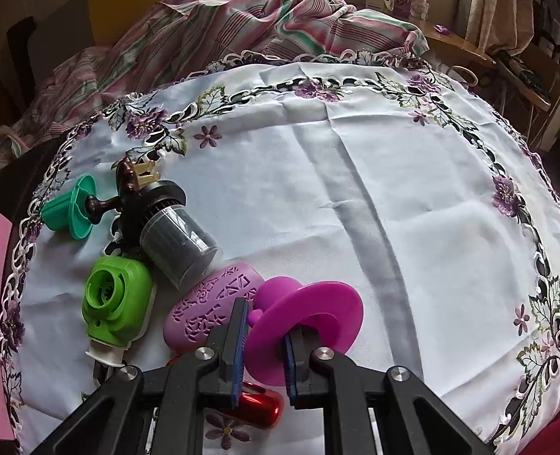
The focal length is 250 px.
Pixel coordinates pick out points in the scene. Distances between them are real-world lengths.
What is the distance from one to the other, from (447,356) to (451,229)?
0.108 m

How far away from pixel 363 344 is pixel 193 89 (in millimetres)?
371

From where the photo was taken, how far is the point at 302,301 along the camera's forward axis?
86mm

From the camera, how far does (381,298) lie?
15.8 cm

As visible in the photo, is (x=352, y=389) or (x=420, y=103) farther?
(x=420, y=103)

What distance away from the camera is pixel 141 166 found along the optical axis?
0.562 ft

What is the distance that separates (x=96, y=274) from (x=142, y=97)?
12.57 inches

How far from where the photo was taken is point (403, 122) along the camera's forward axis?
0.261 meters

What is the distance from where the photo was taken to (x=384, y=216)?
19.3cm

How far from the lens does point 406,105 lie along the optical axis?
0.281 meters

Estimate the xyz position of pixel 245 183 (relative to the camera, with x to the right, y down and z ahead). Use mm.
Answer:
(-30, -39, 216)

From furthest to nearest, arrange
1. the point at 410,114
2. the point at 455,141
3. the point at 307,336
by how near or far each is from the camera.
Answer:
the point at 410,114 → the point at 455,141 → the point at 307,336

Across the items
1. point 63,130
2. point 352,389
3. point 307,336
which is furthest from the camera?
point 63,130

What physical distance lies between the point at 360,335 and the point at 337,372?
9.1 cm

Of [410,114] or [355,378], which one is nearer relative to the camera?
[355,378]

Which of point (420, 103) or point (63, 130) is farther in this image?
point (63, 130)

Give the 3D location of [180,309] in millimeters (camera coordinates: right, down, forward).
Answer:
(-59, 49, 136)

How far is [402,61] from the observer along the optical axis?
34.8 centimetres

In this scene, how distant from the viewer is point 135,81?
1.447 feet

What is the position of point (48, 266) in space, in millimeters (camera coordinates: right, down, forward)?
(-235, 37, 171)

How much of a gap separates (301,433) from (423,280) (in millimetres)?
136

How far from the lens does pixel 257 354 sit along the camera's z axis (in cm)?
8.7

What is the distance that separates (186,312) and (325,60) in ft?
1.355
